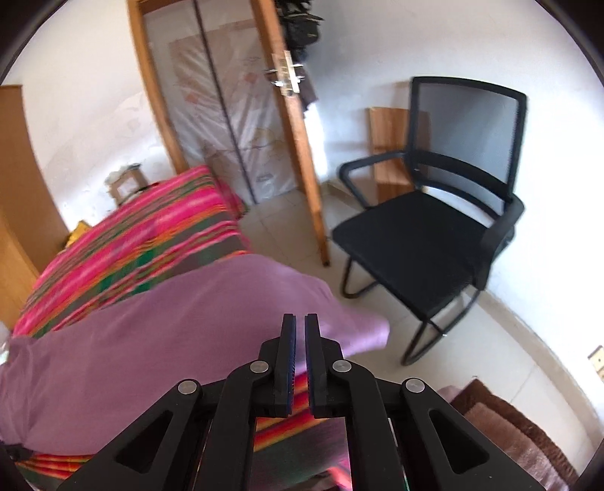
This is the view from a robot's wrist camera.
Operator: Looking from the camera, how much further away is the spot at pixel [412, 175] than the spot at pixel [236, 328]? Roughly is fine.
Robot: 636 mm.
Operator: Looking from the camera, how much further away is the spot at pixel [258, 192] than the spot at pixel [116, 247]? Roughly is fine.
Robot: 1528 mm.
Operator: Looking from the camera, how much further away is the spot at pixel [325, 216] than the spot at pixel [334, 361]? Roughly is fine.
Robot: 1470 mm.
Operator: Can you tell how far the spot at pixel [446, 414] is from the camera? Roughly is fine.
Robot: 51 mm.
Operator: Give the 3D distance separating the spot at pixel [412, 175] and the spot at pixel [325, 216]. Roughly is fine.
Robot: 812 mm.
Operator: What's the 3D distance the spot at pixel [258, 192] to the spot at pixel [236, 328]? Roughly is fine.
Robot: 1841 mm.
